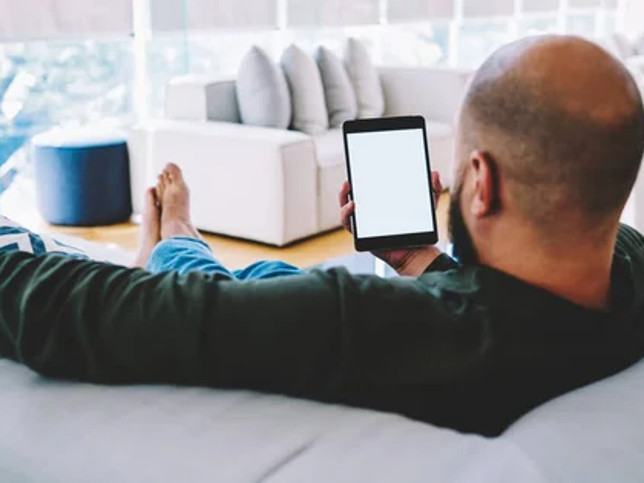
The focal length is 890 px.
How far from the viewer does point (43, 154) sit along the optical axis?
14.3ft

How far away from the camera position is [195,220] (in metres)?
4.40

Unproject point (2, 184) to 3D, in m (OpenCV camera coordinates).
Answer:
(-1.74, -0.31, 4.84)

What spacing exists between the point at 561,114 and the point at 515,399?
29 centimetres

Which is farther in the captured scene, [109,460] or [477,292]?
[477,292]

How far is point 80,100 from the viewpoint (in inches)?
199

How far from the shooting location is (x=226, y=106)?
15.2ft

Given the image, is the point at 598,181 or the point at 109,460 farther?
the point at 598,181

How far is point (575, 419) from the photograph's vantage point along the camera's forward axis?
2.50ft

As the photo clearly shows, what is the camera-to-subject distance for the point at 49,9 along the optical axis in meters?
4.58

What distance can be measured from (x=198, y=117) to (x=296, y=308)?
3849 millimetres

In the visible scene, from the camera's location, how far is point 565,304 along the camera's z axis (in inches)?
36.1

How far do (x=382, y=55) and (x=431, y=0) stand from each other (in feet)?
2.21

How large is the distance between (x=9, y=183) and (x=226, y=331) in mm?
4386

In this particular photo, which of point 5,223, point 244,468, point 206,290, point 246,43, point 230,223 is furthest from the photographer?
point 246,43

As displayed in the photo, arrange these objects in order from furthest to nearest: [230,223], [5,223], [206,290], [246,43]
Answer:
[246,43]
[230,223]
[5,223]
[206,290]

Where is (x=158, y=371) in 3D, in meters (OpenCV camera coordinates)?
(-0.15, 0.12, 0.82)

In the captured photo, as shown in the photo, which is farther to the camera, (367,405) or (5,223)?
(5,223)

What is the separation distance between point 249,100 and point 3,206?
1.51 metres

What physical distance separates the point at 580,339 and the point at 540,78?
270 mm

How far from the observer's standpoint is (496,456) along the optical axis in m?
0.70

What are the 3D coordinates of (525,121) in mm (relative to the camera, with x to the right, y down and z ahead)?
(196, -116, 863)

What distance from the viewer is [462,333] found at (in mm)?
873
